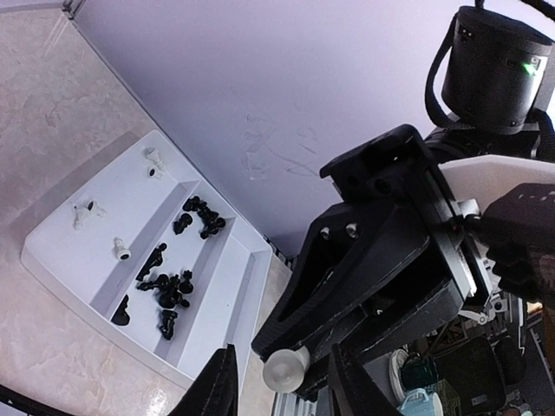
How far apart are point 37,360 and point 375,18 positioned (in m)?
0.599

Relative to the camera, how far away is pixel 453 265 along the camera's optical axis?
0.109 metres

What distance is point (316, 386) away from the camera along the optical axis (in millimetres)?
105

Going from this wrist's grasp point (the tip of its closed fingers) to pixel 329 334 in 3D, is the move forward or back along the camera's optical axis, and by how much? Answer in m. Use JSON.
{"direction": "forward", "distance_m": 0.024}

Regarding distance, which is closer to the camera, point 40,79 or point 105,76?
point 40,79

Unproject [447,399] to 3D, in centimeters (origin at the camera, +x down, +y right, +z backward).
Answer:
(115.4, 102.0, -140.5)

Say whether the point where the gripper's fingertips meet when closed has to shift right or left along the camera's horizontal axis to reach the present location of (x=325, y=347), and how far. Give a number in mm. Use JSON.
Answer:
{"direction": "right", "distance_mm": 18}

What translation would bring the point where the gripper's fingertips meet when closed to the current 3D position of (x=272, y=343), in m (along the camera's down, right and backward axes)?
(-0.002, -0.004, -0.011)

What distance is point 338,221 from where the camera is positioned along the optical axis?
13.3 cm

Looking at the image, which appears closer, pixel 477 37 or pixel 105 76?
pixel 477 37

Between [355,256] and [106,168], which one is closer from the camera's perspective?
[355,256]

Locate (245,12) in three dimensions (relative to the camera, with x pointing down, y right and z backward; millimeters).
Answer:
(-321, -54, -430)

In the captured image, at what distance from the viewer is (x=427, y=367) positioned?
677 millimetres

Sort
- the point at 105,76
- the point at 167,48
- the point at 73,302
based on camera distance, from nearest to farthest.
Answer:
the point at 73,302 < the point at 105,76 < the point at 167,48

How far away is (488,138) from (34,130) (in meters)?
0.430

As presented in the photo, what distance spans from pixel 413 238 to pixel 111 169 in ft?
1.169

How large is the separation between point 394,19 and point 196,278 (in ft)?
1.585

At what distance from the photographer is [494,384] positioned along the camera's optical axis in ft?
4.192

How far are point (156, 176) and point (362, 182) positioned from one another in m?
0.351

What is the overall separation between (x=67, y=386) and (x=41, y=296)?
0.271 ft

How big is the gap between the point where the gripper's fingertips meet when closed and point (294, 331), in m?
0.013

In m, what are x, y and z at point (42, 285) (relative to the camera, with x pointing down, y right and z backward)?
(0.070, -0.216, -0.216)

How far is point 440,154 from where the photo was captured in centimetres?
14.5

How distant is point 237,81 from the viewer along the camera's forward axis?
0.497 metres

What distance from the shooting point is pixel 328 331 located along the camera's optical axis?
0.385 ft

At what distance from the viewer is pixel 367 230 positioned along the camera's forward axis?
111mm

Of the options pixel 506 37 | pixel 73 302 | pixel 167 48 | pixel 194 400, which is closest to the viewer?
pixel 194 400
